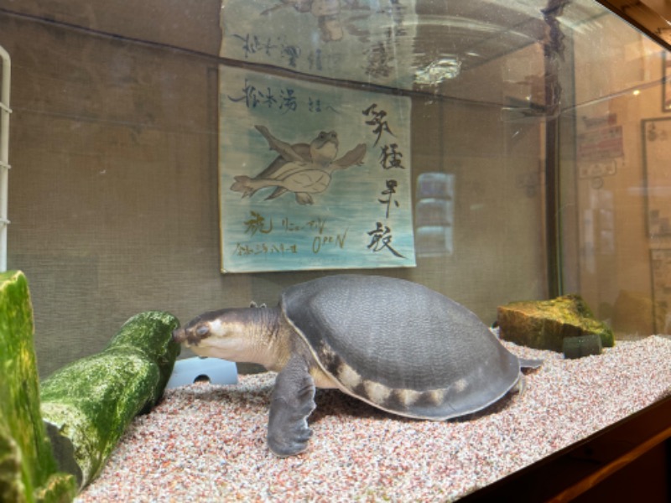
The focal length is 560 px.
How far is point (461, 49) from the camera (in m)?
1.145
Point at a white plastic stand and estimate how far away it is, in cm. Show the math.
Location: (203, 371)
Opposite edges: (172, 373), (236, 370)
Size in pixels = √((236 − 172)² + (373 − 370)²) = 64 px
Real size ≈ 11.3 cm
Distance from the camera = focal length × real size / size in pixels = 560 × 11.3 / 64 = 98.9 cm
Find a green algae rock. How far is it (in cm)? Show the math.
Location: (108, 391)
Opposite edges: (56, 457), (170, 314)
Size in pixels = √((170 − 56)² + (457 − 314)²) = 183 px
Real size ≈ 23.0 cm
Distance from the camera = focal length × real size / size in pixels = 560 × 23.0 / 183 = 70.4 cm
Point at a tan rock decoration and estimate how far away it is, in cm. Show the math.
Location: (550, 323)
Opposite edges: (496, 320), (611, 330)
Size in pixels = √((611 − 496)² + (330 − 320)²) = 115 px
Real size ≈ 24.9 cm
Distance from the camera = focal length × real size / size in pixels = 560 × 24.9 / 115 = 121.3 cm
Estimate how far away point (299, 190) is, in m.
0.978
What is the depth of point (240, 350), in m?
0.885
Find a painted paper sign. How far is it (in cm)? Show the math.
Location: (313, 176)
Opposite edges: (221, 95), (413, 263)
Size in pixels = √((413 − 221)² + (263 − 95)²) = 255 px
Real size ≈ 45.4 cm
Distance from the camera = focal length × real size / size in pixels = 560 × 45.4 / 255 = 99.7 cm
